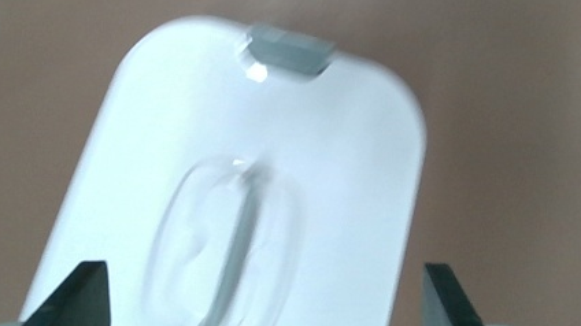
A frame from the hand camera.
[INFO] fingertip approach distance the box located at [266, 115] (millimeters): 231
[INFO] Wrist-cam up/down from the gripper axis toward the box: up
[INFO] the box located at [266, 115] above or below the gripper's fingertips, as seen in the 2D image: above
